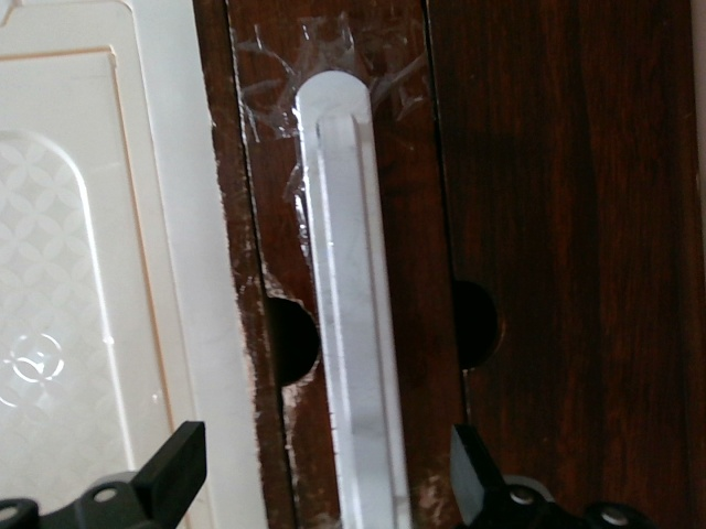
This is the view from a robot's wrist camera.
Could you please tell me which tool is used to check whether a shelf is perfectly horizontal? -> A spirit level
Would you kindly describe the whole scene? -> A long, pale bar lies along a dark brown panelled surface, with clear tape or film around its top end. Two dark rounded cutouts sit on either side of it, and a glossy cream panel with a pattern is on the left. Black gripper fingers reach in from the bottom of the view.
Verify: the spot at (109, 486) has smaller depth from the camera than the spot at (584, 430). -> Yes.
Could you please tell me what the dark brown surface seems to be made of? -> Wood or wood-effect board
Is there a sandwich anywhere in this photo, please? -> No, there is no sandwich in the photo.
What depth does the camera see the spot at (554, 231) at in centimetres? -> About 19.0 centimeters.
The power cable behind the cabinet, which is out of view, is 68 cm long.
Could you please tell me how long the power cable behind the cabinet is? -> The power cable behind the cabinet is 68 cm long.
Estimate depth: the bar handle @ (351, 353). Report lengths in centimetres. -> About 17.7 centimeters.
